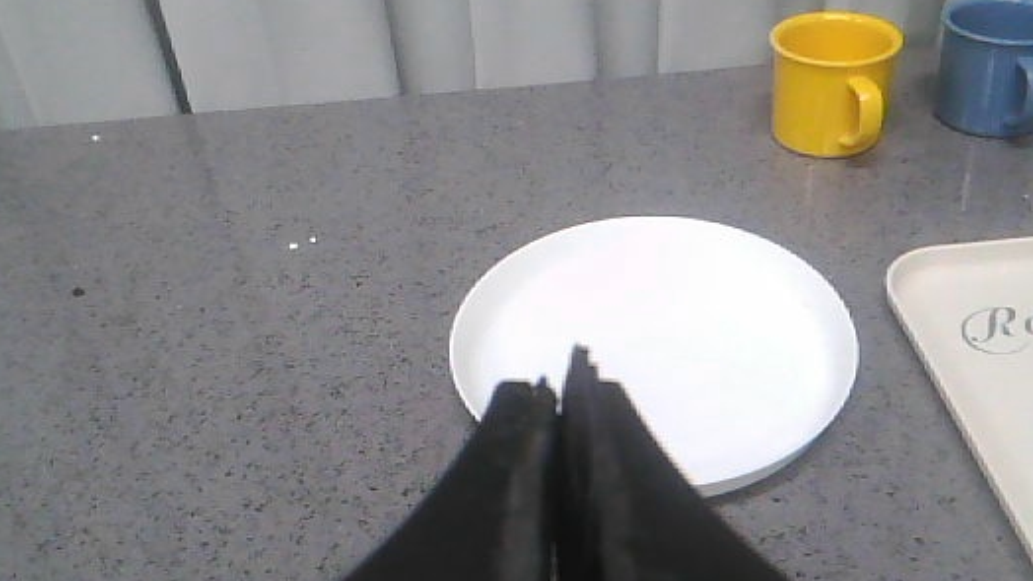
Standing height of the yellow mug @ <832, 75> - 6.6cm
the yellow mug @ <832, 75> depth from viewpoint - 55.9cm
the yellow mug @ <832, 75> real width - 6.7cm
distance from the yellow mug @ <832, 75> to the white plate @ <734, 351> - 19.2cm
